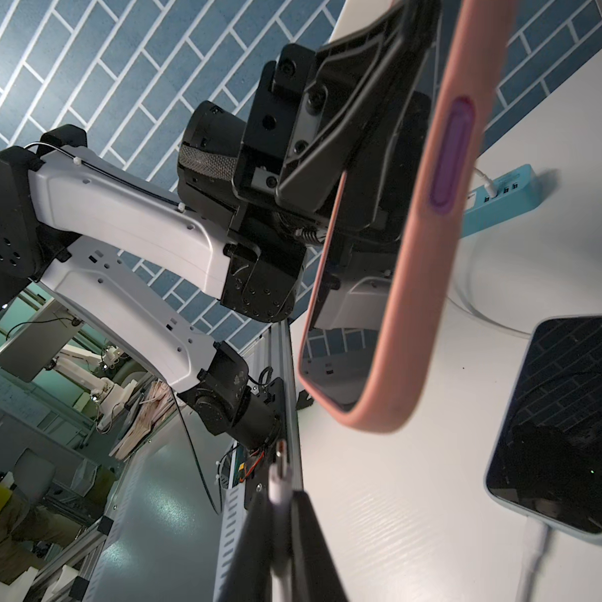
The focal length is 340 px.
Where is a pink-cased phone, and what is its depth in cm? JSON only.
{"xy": [386, 404], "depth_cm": 6.7}
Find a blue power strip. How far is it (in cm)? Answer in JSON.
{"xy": [516, 199], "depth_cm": 38.9}
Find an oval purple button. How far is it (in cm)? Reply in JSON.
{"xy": [459, 126], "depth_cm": 6.6}
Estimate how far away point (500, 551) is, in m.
0.218
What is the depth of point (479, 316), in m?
0.350
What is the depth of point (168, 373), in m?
0.405
